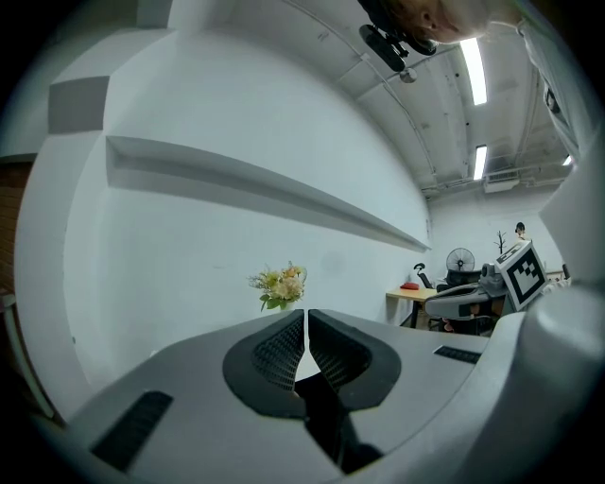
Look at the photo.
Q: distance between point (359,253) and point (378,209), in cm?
42.3 centimeters
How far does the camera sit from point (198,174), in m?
Looks like 0.526 meters.
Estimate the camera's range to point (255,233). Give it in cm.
Estimated at 67.3 centimeters.
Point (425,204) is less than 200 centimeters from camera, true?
no
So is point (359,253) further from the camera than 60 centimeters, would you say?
yes
